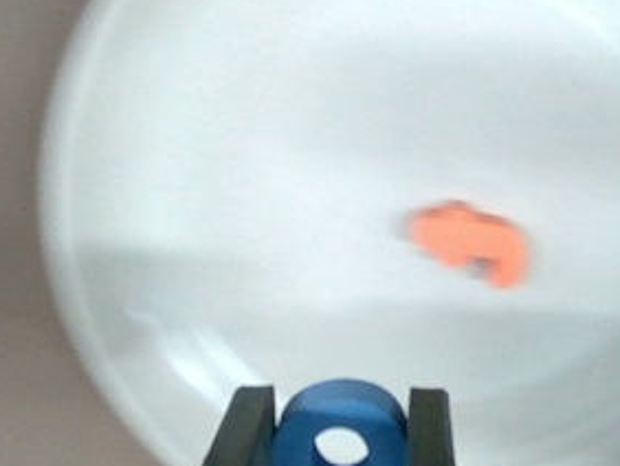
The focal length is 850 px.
Out of the spot at (306, 453) and the spot at (603, 348), the one further from the camera is the spot at (603, 348).
The spot at (326, 365) has a depth from the camera of 9.6 inches.
In this image, the depth of the spot at (249, 223) is roughly 9.0 inches.
The spot at (465, 159) and the spot at (306, 453) are 3.8 inches apart.
A string stretched from the spot at (469, 368) to the spot at (603, 348) would measure 1.5 inches.
The real-world distance between the spot at (249, 223) and the spot at (326, 365) is approximately 1.8 inches.
The distance between the lens and the spot at (234, 214) is 9.0 inches.
